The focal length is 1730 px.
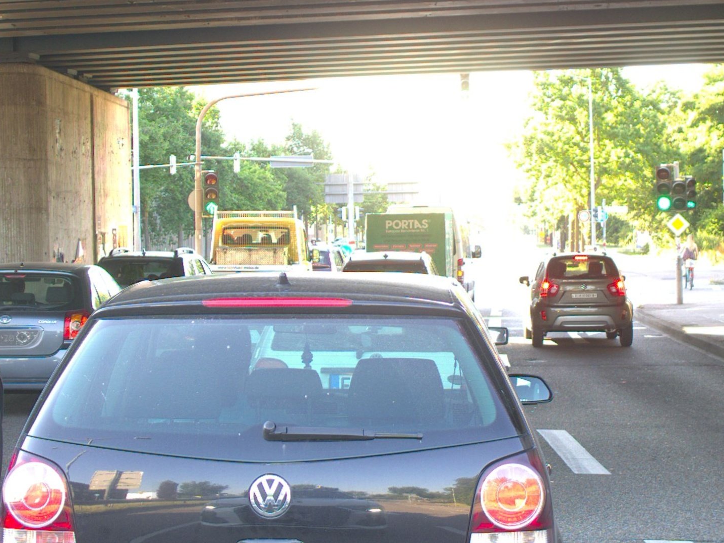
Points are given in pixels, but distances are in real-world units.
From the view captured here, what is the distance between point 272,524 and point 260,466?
15 centimetres

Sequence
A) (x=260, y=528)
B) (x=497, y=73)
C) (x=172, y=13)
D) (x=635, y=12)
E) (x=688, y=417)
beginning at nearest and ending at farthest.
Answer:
(x=260, y=528) < (x=688, y=417) < (x=172, y=13) < (x=635, y=12) < (x=497, y=73)

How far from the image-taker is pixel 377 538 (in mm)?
4340

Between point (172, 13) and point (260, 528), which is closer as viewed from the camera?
point (260, 528)

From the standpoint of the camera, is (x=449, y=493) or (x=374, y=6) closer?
(x=449, y=493)

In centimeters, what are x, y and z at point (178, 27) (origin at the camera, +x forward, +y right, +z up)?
(2769, -294, 388)

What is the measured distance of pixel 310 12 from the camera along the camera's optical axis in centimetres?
2624

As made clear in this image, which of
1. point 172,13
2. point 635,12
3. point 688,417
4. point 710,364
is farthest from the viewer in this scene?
point 635,12

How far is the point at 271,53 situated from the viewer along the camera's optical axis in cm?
3187

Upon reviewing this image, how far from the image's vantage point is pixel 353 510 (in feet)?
14.4

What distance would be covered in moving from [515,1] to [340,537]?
70.4 feet

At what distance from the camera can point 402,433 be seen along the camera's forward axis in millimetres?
4495

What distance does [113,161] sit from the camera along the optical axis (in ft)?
114

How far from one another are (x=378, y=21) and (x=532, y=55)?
4596 mm

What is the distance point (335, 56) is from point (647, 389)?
46.8 feet

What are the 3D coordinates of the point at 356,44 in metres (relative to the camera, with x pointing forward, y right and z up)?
(30.55, -0.10, 4.00)

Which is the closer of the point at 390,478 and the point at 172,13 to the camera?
the point at 390,478

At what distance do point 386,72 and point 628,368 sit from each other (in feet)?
45.7

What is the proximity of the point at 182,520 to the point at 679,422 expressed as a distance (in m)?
12.3

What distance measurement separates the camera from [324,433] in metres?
4.45

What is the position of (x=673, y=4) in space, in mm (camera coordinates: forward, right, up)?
(25909, 4657, 3969)

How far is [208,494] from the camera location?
4.35 metres

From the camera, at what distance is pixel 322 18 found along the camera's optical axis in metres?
26.8
